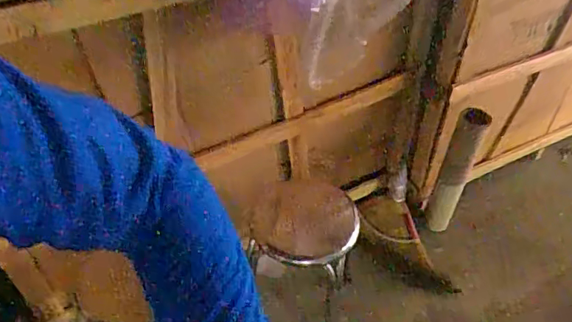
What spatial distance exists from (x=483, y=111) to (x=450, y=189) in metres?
0.275

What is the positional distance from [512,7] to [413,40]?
0.302 metres

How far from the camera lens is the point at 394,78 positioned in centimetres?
141.3

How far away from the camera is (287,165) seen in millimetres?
1432

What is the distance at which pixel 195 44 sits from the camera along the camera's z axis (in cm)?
123.2

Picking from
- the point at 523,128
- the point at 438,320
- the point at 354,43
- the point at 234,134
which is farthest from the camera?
the point at 523,128

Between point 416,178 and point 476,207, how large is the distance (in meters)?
0.413

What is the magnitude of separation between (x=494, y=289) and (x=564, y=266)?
10.85 inches

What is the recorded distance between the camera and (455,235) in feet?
5.900

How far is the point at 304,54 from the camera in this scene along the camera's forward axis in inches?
46.30

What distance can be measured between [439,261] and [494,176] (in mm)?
439

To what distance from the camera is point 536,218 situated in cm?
185.0

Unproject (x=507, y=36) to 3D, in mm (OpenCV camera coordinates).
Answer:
(630, -353, 1449)

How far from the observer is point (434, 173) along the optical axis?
5.360 feet

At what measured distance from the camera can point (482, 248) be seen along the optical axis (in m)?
1.796

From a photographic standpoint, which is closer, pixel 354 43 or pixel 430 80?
pixel 354 43

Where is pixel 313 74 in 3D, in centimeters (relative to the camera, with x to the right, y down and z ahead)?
(6.8, -21.1, 124.8)

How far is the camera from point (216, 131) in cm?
139.9

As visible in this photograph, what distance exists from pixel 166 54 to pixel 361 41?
0.498 metres

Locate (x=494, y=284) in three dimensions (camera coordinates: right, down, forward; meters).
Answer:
(0.698, 0.414, 1.707)

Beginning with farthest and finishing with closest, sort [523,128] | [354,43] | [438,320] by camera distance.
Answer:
1. [523,128]
2. [438,320]
3. [354,43]

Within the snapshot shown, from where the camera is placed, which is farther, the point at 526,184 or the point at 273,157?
the point at 526,184

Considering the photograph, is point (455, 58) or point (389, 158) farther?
point (389, 158)
